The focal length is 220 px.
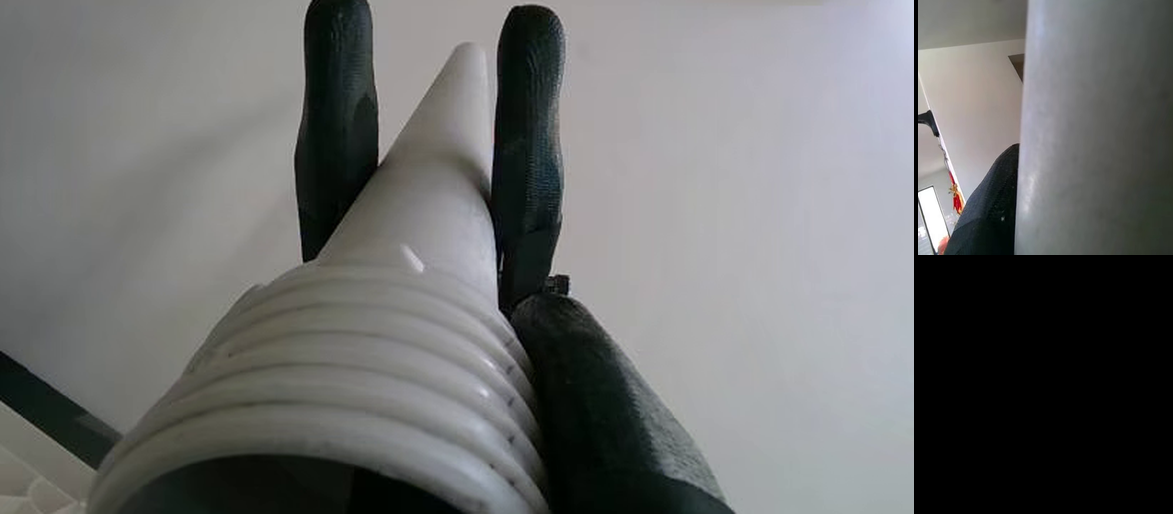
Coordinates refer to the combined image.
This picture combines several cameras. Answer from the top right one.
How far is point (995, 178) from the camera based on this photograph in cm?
6.2

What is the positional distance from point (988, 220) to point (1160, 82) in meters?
0.055

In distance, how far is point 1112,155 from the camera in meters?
0.048

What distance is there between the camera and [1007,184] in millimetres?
63

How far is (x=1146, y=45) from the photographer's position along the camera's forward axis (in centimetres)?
4.3

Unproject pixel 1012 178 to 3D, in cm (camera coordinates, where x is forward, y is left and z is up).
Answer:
(6.4, 1.0, -1.5)

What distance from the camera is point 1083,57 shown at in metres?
0.047

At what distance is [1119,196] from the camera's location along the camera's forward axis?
4.9 centimetres

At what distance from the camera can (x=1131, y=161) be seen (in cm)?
4.7

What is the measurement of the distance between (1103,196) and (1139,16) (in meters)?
0.039

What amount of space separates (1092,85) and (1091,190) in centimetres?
2.4

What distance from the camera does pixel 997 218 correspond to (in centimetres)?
6.1

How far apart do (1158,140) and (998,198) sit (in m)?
0.043

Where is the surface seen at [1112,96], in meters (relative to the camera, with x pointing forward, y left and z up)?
(0.046, -0.014, 0.006)

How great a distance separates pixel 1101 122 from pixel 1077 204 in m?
0.021

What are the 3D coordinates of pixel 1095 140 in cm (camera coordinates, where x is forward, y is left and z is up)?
(4.8, -1.1, -0.3)

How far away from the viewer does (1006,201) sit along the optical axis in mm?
61

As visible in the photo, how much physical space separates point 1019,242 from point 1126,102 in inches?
1.90
